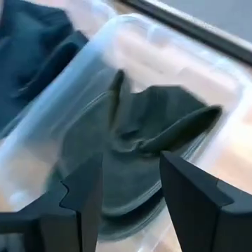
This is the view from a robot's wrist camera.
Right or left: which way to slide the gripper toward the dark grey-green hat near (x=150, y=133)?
right
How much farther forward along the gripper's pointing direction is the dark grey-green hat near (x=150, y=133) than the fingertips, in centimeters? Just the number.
23.1
